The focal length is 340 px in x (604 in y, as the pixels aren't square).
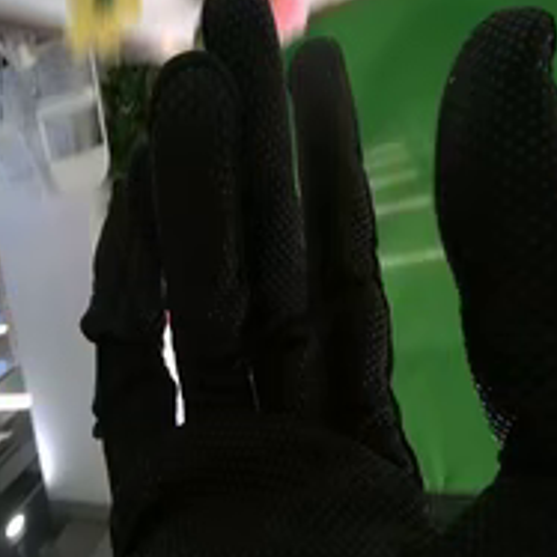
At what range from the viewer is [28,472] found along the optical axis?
3.835 m

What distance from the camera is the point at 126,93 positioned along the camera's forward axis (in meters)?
2.747

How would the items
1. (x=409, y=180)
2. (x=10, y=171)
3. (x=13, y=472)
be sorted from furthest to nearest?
(x=13, y=472), (x=10, y=171), (x=409, y=180)

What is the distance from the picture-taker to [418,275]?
1.292 meters

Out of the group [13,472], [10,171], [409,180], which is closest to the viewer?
[409,180]

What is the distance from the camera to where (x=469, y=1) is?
3.628ft

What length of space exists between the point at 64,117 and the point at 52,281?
922 mm

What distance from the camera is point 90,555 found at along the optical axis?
10.070 ft

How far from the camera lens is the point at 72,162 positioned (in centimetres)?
252.1

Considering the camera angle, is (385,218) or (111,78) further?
(111,78)

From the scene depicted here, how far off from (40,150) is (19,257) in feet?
2.546

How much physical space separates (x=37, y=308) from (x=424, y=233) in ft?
10.635

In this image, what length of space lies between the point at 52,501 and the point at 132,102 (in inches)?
95.87

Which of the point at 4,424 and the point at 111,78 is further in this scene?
the point at 4,424

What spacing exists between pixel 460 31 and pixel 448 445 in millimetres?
865

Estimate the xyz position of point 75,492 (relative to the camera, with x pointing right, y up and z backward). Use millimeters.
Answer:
(-2009, -1198, -3240)

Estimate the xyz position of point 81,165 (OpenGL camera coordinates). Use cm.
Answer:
(-154.1, 49.8, -252.5)

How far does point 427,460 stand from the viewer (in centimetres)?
139.0

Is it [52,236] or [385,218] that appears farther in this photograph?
[52,236]

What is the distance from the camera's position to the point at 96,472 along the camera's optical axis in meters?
3.158

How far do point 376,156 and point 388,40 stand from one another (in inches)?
9.07

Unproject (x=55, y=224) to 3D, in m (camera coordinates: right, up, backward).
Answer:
(-1.937, 0.260, -2.787)

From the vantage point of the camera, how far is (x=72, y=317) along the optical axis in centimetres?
291.7
